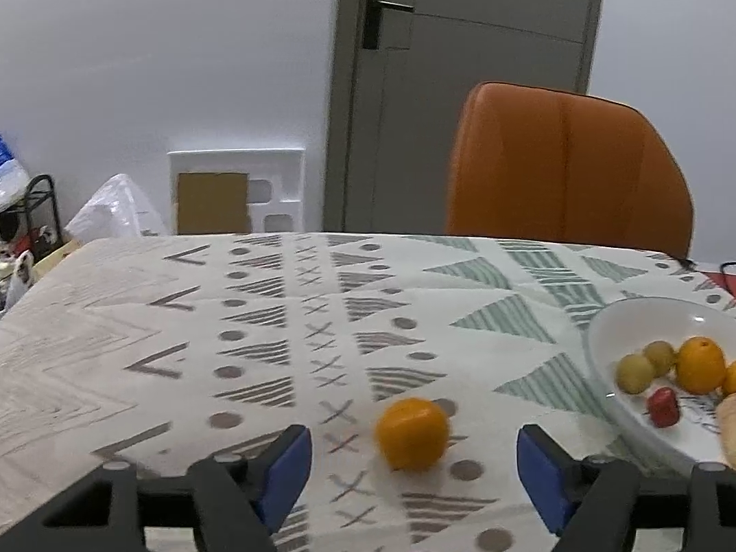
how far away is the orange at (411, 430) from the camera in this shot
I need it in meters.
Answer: 0.246m
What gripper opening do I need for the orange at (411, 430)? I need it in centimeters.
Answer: 3.7cm
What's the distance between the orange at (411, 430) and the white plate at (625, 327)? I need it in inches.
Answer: 7.7in
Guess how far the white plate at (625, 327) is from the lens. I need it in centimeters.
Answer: 35.6cm
